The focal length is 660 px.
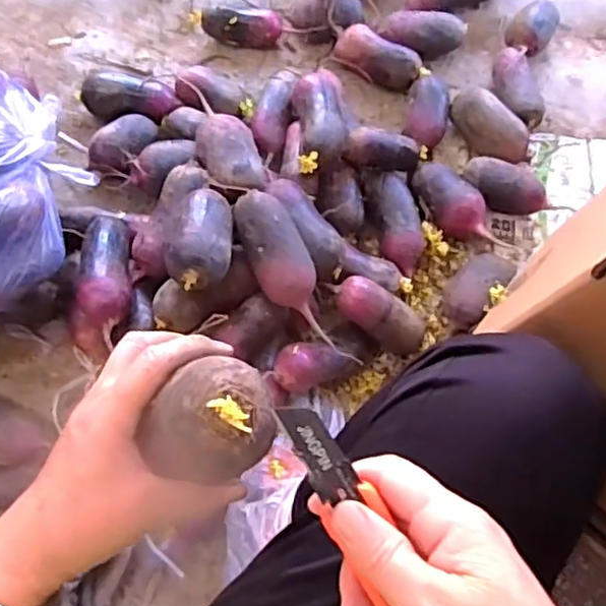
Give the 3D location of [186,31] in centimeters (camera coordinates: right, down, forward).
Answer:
(-16.7, -39.0, 91.5)

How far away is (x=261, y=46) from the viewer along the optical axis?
35.69 inches

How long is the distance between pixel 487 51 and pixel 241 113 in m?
0.38

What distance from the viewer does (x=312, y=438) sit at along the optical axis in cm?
29.9

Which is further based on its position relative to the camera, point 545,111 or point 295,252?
point 545,111

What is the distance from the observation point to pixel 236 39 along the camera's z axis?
0.88 m

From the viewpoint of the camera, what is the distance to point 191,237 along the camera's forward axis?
0.65m

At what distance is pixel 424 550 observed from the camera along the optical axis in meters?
0.28

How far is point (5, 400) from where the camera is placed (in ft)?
2.38

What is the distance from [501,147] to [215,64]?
400mm

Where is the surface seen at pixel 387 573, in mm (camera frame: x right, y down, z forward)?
(33, 107, 272)

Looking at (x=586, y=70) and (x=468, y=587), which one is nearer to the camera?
(x=468, y=587)

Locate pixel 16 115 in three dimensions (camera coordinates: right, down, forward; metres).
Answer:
(-0.303, -0.199, 0.670)

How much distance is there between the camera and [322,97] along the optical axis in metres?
0.78

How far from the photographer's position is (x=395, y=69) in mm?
871

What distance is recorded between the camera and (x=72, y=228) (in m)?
0.76

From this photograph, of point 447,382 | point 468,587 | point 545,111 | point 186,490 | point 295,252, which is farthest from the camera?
point 545,111

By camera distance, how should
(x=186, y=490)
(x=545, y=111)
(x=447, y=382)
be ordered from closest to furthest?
(x=186, y=490) → (x=447, y=382) → (x=545, y=111)

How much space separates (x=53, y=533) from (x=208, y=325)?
405 mm

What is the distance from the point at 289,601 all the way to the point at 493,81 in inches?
29.30

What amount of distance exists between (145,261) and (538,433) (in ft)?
1.61

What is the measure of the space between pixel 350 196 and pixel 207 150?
181mm

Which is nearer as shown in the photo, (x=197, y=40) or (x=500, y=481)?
(x=500, y=481)
